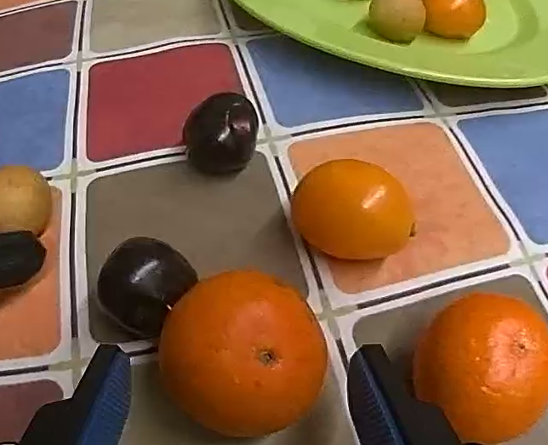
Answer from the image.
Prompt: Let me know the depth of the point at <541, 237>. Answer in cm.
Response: 17.7

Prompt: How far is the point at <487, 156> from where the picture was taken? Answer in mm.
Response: 203

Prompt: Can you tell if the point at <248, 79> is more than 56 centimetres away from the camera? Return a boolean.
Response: false

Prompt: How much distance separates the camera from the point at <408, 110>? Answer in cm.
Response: 21.7

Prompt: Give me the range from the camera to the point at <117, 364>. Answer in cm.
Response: 11.1

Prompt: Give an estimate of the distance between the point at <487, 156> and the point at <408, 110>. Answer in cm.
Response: 3.9

